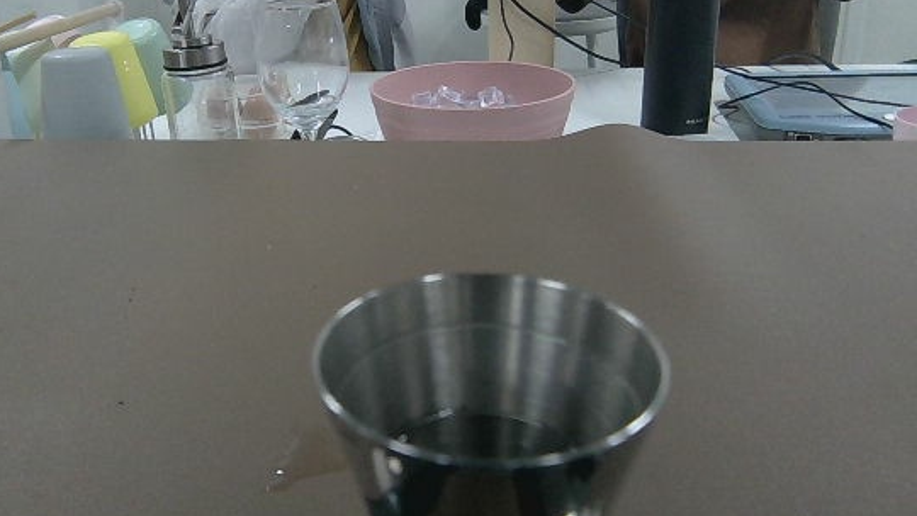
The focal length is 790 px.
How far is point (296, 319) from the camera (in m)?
0.344
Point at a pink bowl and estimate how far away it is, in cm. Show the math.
Location: (522, 123)
Endpoints: (372, 100), (571, 100)
Size in the image = 571 - 372 = 199 px
Real size ≈ 17.8 cm
Distance = focal length * real size / size in the image = 790 * 17.8 / 199 = 70.7 cm
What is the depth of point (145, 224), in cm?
45.3
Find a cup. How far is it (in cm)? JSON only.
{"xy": [493, 401], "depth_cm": 13.1}
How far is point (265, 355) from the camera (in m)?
0.318
